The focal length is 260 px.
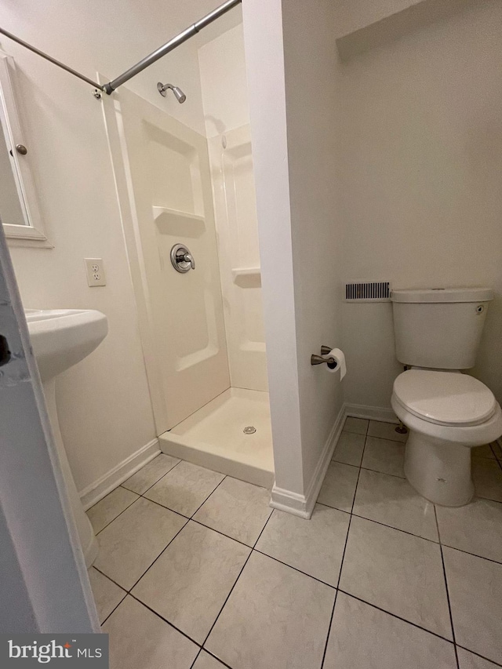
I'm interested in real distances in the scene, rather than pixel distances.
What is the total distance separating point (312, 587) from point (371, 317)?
4.10ft

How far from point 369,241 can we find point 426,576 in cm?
143

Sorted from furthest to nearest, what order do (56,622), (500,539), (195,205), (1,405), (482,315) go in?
(195,205) > (482,315) > (500,539) > (56,622) > (1,405)

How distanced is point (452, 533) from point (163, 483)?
46.8 inches

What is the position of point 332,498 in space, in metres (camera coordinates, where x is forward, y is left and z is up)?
(1.09, -0.34, -0.70)

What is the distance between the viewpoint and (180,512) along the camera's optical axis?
108 centimetres

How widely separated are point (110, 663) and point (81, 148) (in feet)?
5.65

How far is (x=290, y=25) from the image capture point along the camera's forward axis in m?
0.74

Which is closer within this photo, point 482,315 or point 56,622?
point 56,622

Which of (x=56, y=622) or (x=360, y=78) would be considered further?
(x=360, y=78)

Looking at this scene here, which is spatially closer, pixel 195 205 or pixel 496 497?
pixel 496 497

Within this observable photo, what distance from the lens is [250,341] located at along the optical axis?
1952mm

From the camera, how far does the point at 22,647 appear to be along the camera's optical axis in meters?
0.28

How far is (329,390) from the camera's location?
1.35 metres

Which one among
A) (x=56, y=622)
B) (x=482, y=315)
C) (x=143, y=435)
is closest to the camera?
(x=56, y=622)

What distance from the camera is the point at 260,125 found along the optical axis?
30.2 inches

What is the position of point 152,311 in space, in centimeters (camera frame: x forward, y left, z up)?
(139, 53, 12)

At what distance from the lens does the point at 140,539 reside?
0.98 metres

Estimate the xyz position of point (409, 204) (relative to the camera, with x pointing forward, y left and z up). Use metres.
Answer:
(1.33, -0.82, 0.67)

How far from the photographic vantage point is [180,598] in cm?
79

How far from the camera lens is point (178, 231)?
61.2 inches

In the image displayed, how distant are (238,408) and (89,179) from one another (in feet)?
4.95

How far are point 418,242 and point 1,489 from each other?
1.68 metres
